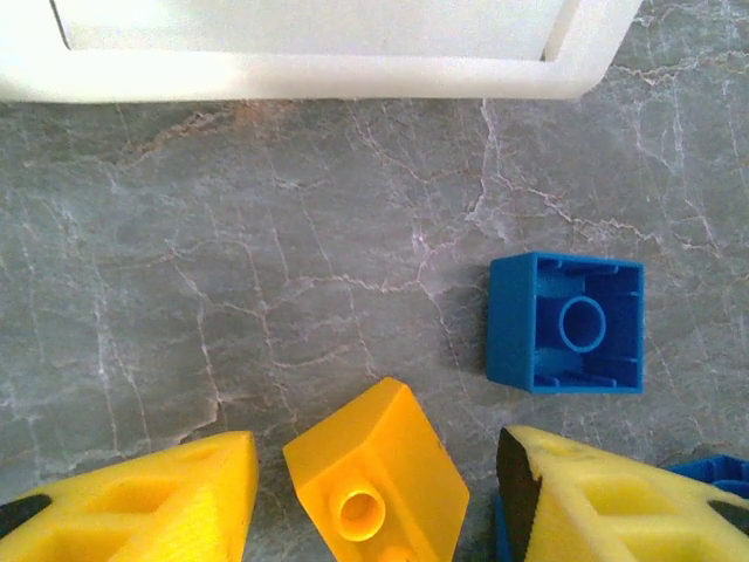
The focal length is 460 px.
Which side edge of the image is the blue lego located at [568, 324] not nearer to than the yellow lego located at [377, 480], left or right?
Left.
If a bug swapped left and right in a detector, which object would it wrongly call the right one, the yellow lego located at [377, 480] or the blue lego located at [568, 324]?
The yellow lego.
